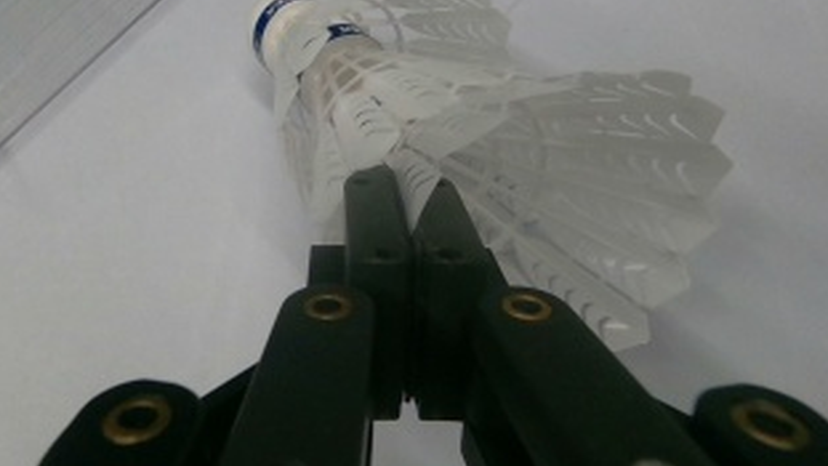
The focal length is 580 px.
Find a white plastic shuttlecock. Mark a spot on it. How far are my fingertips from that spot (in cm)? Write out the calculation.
Where the fingertips would meet: pixel (393, 236), depth ≈ 11.2 cm
White plastic shuttlecock: pixel (579, 155), depth ≈ 11.7 cm
Forward = object depth - fingertip depth = 11.7 - 11.2 = 0.5 cm
Right of the fingertips ≈ 3.8 cm
Down from the fingertips ≈ -1.6 cm
Total distance = √(forward² + right² + down²) = √(0.5² + 3.8² + (-1.6)²) = 4.2 cm
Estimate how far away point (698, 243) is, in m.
0.112
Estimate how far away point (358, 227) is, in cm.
8.7
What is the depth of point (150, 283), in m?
0.171
